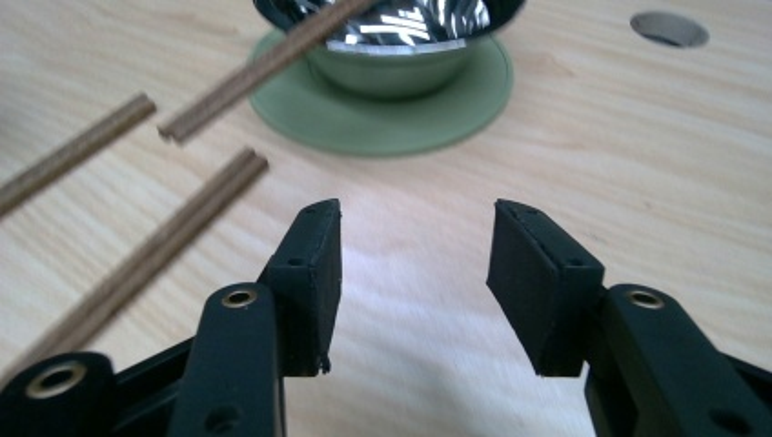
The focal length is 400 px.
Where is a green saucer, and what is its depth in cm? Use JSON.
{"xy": [341, 122], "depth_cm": 20.7}
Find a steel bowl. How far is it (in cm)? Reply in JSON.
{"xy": [397, 51], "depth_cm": 16.5}
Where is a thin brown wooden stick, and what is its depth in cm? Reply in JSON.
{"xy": [75, 328], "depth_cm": 14.2}
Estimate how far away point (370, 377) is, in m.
0.135
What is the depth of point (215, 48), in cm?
25.8
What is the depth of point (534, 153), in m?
0.199
